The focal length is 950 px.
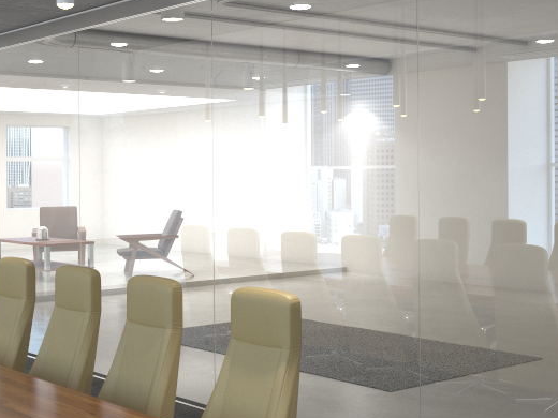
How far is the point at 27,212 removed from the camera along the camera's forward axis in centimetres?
969

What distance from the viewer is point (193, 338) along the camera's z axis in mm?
7696

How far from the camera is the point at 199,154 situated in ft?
24.8

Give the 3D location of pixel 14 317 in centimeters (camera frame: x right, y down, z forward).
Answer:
(-174, 72, 615)

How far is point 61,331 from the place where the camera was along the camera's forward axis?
570 cm

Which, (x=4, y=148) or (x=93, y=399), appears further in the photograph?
(x=4, y=148)

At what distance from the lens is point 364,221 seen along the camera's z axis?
6.33 metres

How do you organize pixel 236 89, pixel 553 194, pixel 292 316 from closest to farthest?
pixel 292 316, pixel 553 194, pixel 236 89

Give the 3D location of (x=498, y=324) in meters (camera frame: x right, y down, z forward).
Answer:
(1.24, 0.66, 5.63)

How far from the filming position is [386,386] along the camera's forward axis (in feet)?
20.5

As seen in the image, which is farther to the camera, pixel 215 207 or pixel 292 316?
pixel 215 207

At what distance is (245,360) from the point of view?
460 cm

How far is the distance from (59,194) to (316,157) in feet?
11.6

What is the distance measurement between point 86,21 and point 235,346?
195 inches

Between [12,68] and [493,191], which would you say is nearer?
[493,191]

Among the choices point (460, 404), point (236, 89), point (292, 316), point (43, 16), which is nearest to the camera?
point (292, 316)

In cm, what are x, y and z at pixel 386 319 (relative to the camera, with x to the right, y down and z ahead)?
(68, 71, 622)

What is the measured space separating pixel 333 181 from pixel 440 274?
104 cm

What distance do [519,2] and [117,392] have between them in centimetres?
310

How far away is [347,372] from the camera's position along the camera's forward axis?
256 inches

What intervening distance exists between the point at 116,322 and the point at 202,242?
1.47m

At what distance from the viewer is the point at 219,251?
743cm

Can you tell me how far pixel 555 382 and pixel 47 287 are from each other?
555 centimetres
